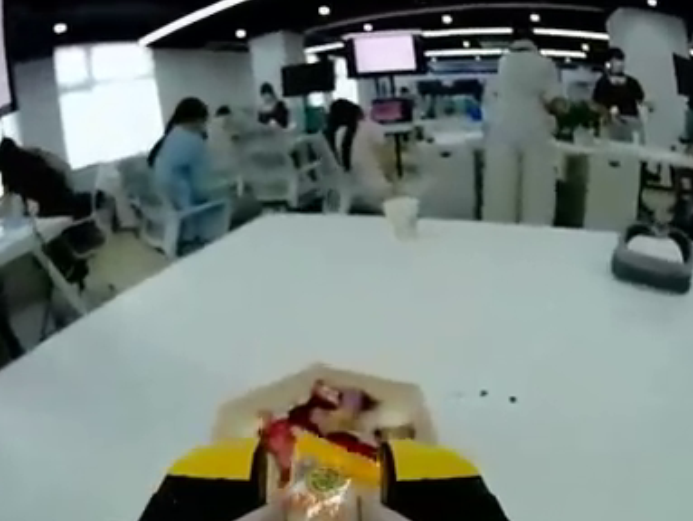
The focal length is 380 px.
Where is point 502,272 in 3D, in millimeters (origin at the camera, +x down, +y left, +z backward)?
(20, -271, -630)

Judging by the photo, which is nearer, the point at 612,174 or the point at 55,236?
the point at 55,236

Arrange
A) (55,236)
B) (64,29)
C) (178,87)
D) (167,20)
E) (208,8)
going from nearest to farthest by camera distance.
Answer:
(55,236)
(64,29)
(208,8)
(167,20)
(178,87)

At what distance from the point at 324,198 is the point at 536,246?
74.72 inches

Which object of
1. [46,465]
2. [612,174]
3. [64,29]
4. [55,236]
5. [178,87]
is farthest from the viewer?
[178,87]

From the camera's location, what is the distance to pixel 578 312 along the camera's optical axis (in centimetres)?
48.3

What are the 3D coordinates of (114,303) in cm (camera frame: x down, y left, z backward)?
(8.3, 45.2, -65.1)

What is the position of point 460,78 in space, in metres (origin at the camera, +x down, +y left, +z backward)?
(-2.680, -1.711, -5.047)

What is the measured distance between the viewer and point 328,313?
0.563 metres

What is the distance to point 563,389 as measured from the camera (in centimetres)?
35.1

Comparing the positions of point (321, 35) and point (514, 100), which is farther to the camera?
point (321, 35)

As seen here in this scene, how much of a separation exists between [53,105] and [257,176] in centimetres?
334.2

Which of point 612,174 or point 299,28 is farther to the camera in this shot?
point 299,28

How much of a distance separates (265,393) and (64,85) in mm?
5170

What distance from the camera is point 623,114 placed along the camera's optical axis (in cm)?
270.3

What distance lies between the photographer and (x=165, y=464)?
30.5cm

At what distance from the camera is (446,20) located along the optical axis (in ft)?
16.366

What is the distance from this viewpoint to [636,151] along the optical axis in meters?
2.131

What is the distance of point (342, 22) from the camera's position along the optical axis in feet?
16.630

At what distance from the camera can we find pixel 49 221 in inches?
67.72

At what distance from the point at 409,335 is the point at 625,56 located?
402.5cm

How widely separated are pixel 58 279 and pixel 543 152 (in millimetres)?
2803

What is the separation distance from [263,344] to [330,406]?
6.93 inches
